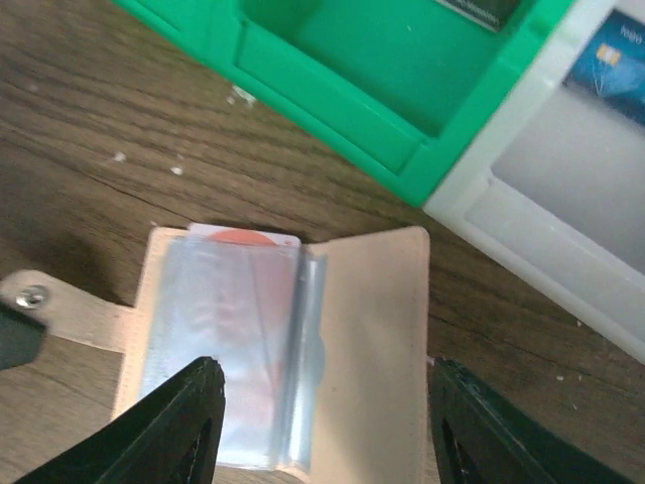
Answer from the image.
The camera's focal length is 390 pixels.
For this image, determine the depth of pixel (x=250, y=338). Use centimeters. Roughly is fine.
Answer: 18 centimeters.
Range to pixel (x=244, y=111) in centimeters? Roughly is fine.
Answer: 21 centimeters.
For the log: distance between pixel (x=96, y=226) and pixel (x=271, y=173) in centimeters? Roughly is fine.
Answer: 10 centimeters.
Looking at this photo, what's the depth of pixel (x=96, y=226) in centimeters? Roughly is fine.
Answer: 20 centimeters.
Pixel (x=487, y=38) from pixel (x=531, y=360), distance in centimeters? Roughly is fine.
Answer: 17 centimeters.
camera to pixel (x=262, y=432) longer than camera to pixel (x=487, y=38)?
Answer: Nope.
